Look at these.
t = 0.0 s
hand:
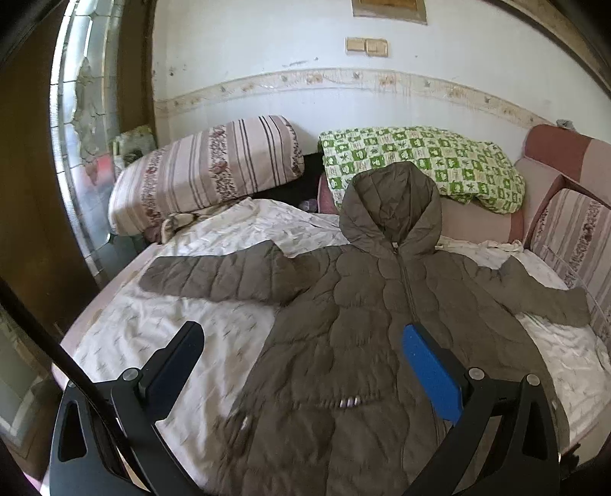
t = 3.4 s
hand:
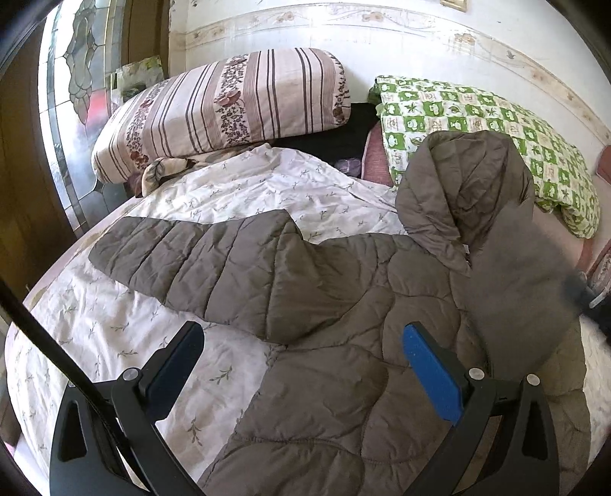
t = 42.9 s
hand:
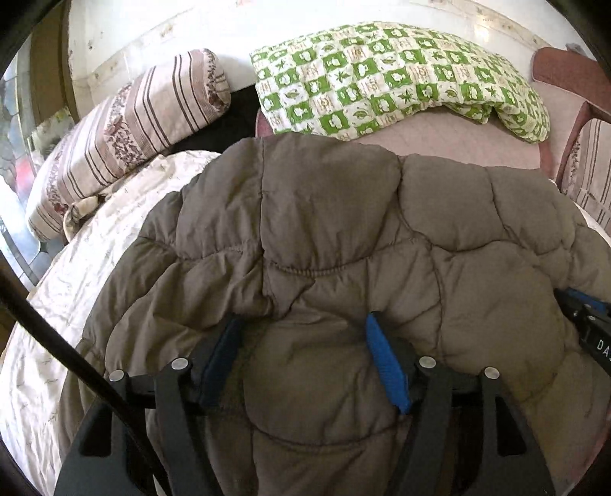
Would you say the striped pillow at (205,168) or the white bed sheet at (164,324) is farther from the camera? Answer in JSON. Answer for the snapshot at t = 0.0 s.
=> {"result": "striped pillow"}
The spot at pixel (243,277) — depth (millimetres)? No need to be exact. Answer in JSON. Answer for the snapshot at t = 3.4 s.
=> {"result_mm": 241}
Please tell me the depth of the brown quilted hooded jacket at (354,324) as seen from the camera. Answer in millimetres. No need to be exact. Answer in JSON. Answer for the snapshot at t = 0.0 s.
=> {"result_mm": 372}
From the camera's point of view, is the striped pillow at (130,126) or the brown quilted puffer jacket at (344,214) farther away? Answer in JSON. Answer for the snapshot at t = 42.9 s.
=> {"result": "striped pillow"}
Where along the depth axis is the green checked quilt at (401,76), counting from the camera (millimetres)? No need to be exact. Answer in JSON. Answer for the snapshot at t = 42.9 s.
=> {"result_mm": 285}
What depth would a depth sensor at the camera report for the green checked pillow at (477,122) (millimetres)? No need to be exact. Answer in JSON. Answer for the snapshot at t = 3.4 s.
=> {"result_mm": 323}
